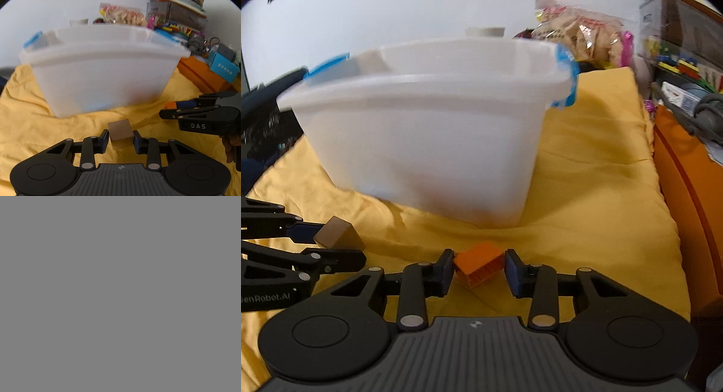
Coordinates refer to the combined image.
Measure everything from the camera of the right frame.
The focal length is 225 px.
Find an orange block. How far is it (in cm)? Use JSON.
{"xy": [479, 266], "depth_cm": 13.0}
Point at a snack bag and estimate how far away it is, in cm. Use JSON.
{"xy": [581, 33], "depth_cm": 33.1}
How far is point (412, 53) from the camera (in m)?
0.250
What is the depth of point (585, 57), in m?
0.362
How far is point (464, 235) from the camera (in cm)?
19.6
